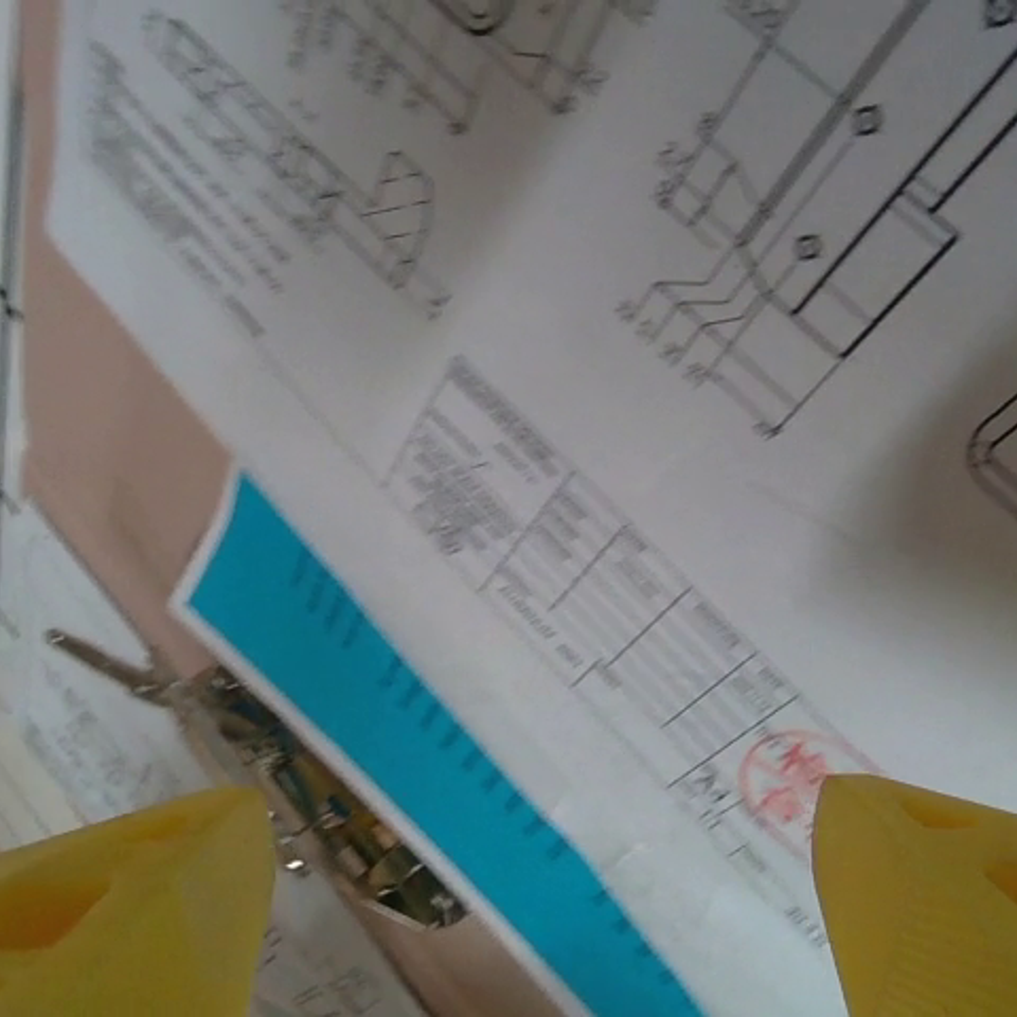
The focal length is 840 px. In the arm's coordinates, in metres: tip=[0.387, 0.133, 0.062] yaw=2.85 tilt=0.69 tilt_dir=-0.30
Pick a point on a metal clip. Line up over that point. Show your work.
Metal clip: at (352, 848)
Spot straight below the gripper: (734, 636)
Offset right in the picture ≈ -0.098 m
Offset up in the picture ≈ -0.106 m
Picture right, in the arm's axes = (cos(yaw), sin(yaw)) = (cos(2.85), sin(2.85)) = (-0.958, 0.287)
Picture up, in the arm's axes = (-sin(yaw), cos(yaw)) = (-0.287, -0.958)
Move = offset right × picture right + offset up × picture up = -0.098 × (-0.958, 0.287) + (-0.106) × (-0.287, -0.958) = (0.124, 0.073) m
Goal = tip + move = (0.387, 0.133) + (0.124, 0.073) = (0.511, 0.206) m
Length of the move = √(0.124² + 0.073²) = 0.144 m
Lined up before the move (within 0.02 m)? 0.144 ≥ 0.02, so no
